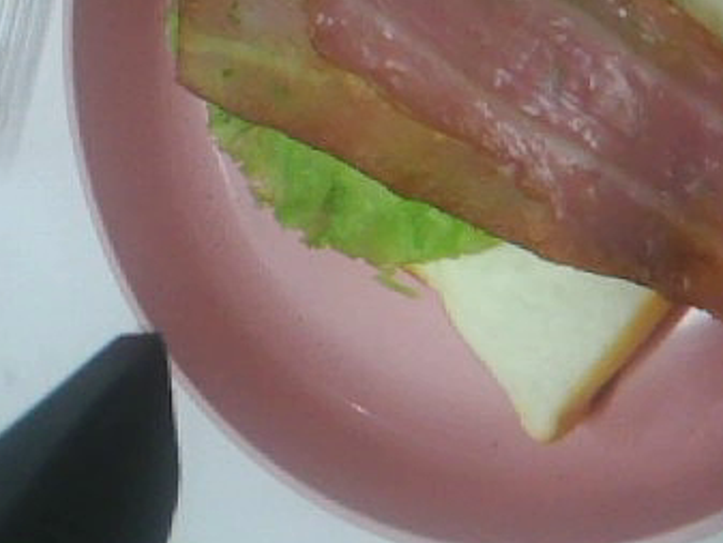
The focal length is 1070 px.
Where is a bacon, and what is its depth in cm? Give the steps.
Position in the image: (691, 177)
Endpoints: (545, 254), (696, 25)
Size in the image = √((696 - 545)² + (254 - 25)²) = 274 px
Real size ≈ 5.0 cm
Distance = focal length × real size / size in the image = 1070 × 5.0 / 274 = 19.5 cm
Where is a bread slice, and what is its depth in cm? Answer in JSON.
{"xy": [554, 327], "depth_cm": 21.1}
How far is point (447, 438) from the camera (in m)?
0.24
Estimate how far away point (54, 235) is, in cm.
30.3
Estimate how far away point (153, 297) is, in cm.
25.1
